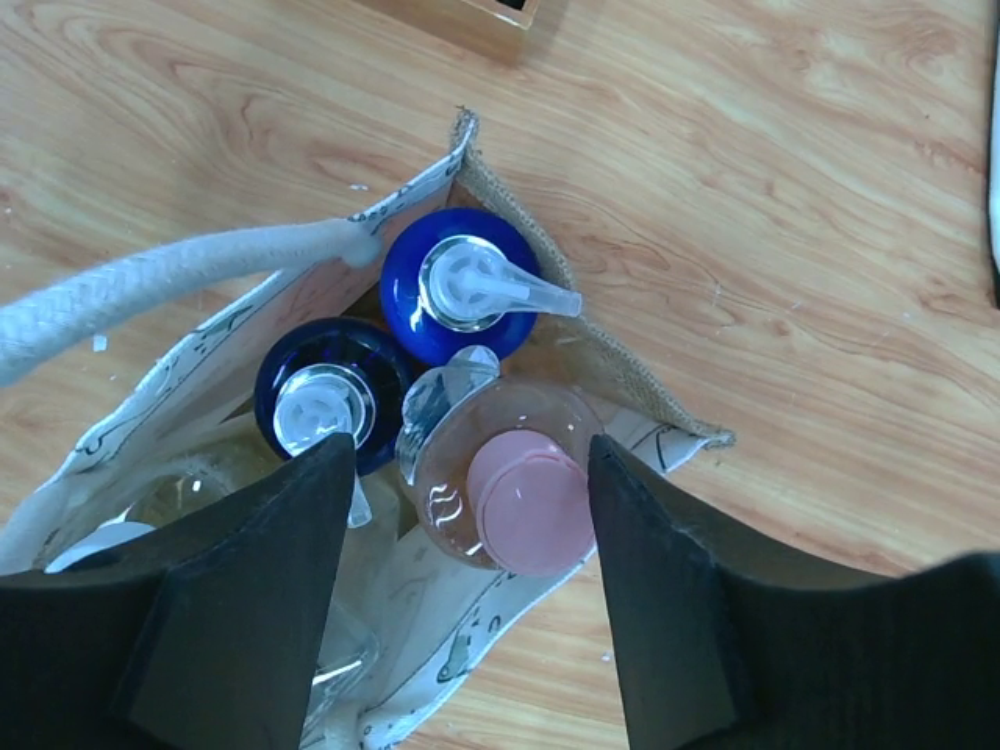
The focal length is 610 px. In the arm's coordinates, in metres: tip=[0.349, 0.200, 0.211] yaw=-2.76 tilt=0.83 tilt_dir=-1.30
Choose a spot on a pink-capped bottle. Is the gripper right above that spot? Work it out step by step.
Pink-capped bottle: pixel (491, 449)
Going straight down, the gripper lands at: (464, 441)
Gap right in the image ≈ 0.006 m
Gap up in the image ≈ 0.000 m
Image right, in the arm's axes = (cos(yaw), sin(yaw)) = (cos(-2.76), sin(-2.76)) = (-0.928, -0.372)
Image up, in the arm's axes = (-sin(yaw), cos(yaw)) = (0.372, -0.928)
Move = gap right * image right + gap up * image up = 0.006 * (-0.928, -0.372) + 0.000 * (0.372, -0.928) = (-0.006, -0.002) m
Goal = tip + move = (0.349, 0.200) + (-0.006, -0.002) = (0.343, 0.198) m
Distance to move = sqrt((-0.006)^2 + (-0.002)^2) = 0.006 m
Lined up (within 0.02 m)? 0.006 < 0.02, so yes
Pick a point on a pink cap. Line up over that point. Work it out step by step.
Pink cap: pixel (525, 488)
Going straight down, the gripper lands at: (464, 441)
Gap right in the image ≈ 0.013 m
Gap up in the image ≈ -0.008 m
Image right, in the arm's axes = (cos(yaw), sin(yaw)) = (cos(-2.76), sin(-2.76)) = (-0.928, -0.372)
Image up, in the arm's axes = (-sin(yaw), cos(yaw)) = (0.372, -0.928)
Move = gap right * image right + gap up * image up = 0.013 * (-0.928, -0.372) + (-0.008) * (0.372, -0.928) = (-0.015, 0.003) m
Goal = tip + move = (0.349, 0.200) + (-0.015, 0.003) = (0.334, 0.203) m
Distance to move = sqrt((-0.015)^2 + 0.003^2) = 0.015 m
Already lined up (within 0.02 m)? 0.015 < 0.02, so yes
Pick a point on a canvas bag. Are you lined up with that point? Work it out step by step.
Canvas bag: pixel (199, 382)
Going straight down, the gripper lands at: (464, 441)
Gap right in the image ≈ -0.085 m
Gap up in the image ≈ 0.014 m
Image right, in the arm's axes = (cos(yaw), sin(yaw)) = (cos(-2.76), sin(-2.76)) = (-0.928, -0.372)
Image up, in the arm's axes = (-sin(yaw), cos(yaw)) = (0.372, -0.928)
Move = gap right * image right + gap up * image up = -0.085 * (-0.928, -0.372) + 0.014 * (0.372, -0.928) = (0.084, 0.019) m
Goal = tip + move = (0.349, 0.200) + (0.084, 0.019) = (0.433, 0.219) m
Distance to move = sqrt(0.084^2 + 0.019^2) = 0.086 m
Lined up (within 0.02 m)? 0.086 >= 0.02, so no
